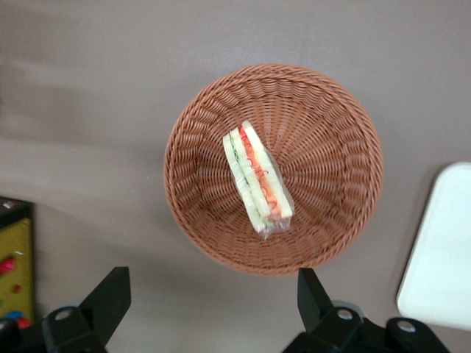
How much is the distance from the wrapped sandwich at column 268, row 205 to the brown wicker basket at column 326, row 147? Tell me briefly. 14.3 centimetres
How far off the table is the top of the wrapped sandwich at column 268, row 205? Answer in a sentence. Its top is 13.1 centimetres up.
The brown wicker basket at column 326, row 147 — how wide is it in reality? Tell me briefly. Something like 28.8 centimetres.
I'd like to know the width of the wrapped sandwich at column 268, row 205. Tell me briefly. 5.4 centimetres, roughly.
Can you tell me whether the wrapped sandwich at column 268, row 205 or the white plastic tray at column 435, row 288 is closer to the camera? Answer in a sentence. The wrapped sandwich is closer.
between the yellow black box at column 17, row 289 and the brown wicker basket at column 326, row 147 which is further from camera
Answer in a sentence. I'd go with the yellow black box.
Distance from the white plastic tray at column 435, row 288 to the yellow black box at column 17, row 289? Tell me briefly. Close to 69.0 centimetres.
